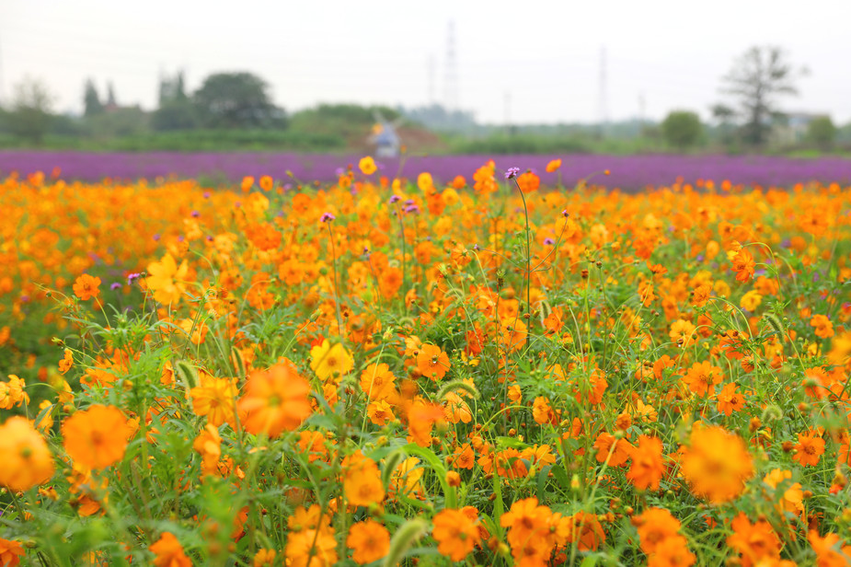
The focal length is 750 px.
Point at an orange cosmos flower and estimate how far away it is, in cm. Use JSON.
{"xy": [717, 464], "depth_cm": 50.7}
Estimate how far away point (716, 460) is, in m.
0.505
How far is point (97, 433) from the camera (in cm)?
57.1
